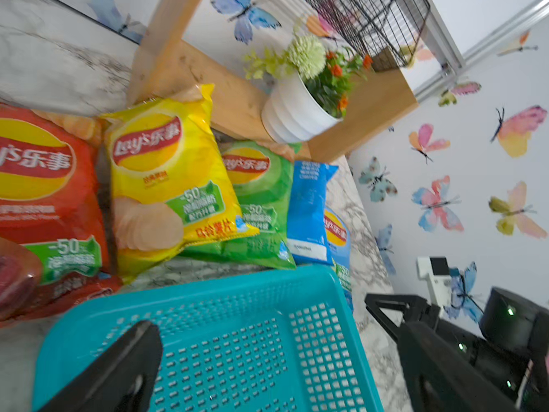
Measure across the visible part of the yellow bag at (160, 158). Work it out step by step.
Real size ≈ 18.0 cm
Edge pixels: (143, 103), (187, 245)
Size in pixels = √((187 − 143)² + (245 − 103)²) = 149 px
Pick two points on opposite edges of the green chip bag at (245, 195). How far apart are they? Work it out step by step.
Real size ≈ 18.0 cm
Edge pixels: (238, 262), (251, 141)
Size in pixels = √((251 − 238)² + (262 − 141)²) = 122 px
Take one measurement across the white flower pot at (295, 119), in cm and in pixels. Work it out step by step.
Real size ≈ 10.4 cm
Edge pixels: (271, 92), (314, 136)
Size in pixels = √((314 − 271)² + (136 − 92)²) = 62 px
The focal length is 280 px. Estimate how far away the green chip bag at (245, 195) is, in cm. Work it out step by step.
Distance = focal length × real size ÷ size in pixels = 280 × 18.0 ÷ 122 = 41.3 cm
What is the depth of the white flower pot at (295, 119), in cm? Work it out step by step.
Distance = focal length × real size ÷ size in pixels = 280 × 10.4 ÷ 62 = 47.0 cm
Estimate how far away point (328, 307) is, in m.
0.414
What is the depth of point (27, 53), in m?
0.353
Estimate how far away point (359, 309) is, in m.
0.606
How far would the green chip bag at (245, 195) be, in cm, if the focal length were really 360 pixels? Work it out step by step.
Distance = focal length × real size ÷ size in pixels = 360 × 18.0 ÷ 122 = 53.1 cm
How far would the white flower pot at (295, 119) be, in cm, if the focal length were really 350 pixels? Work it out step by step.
Distance = focal length × real size ÷ size in pixels = 350 × 10.4 ÷ 62 = 58.7 cm
